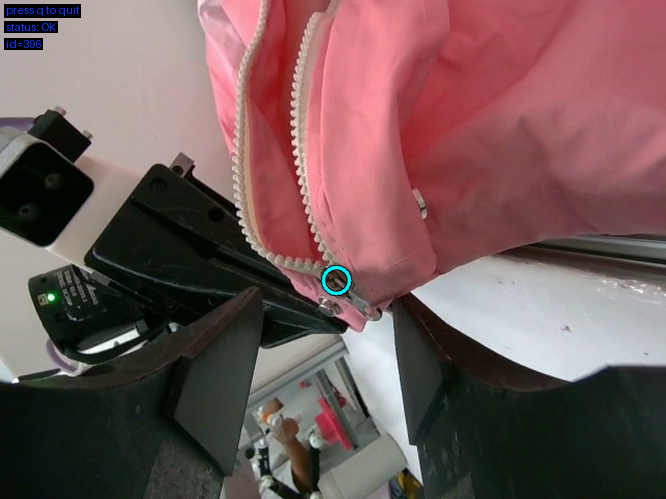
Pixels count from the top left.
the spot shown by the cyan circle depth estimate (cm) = 13.8
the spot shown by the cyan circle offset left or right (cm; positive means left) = -0.4
